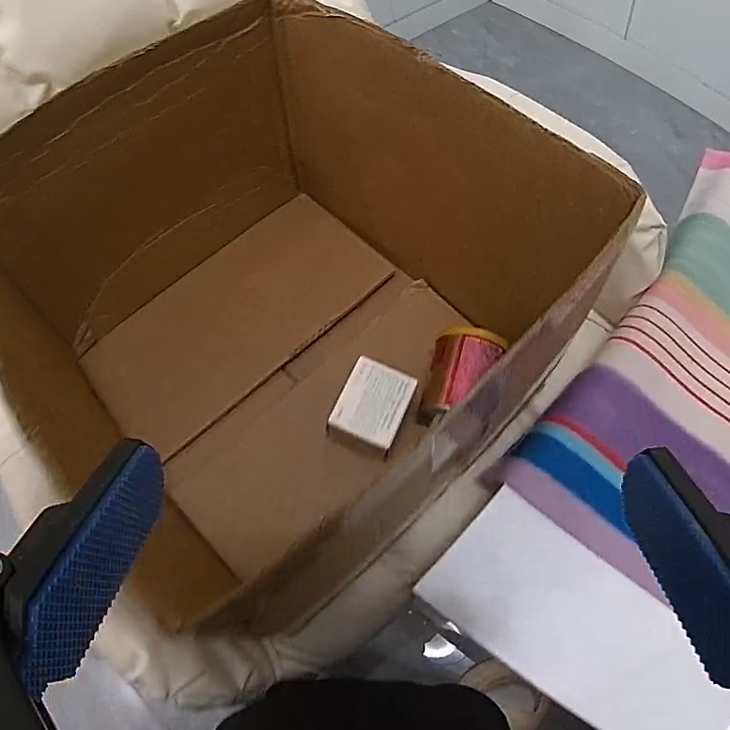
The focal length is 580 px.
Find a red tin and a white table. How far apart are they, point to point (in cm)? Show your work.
Red tin: at (461, 365), depth ≈ 38.4 cm
White table: at (574, 585), depth ≈ 31.5 cm
Offset in the image plane ≈ 15.0 cm
Depth offset = 38.4 − 31.5 = 6.9 cm
Distance = √(offset in the image plane² + depth offset²) = √(15.0² + 6.9²) = 16.5 cm
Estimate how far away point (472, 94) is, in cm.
30.2
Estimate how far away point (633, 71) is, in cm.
129.1
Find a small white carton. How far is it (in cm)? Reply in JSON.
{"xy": [374, 402], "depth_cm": 37.0}
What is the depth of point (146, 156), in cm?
39.2
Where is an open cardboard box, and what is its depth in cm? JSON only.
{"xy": [161, 144], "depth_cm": 39.5}
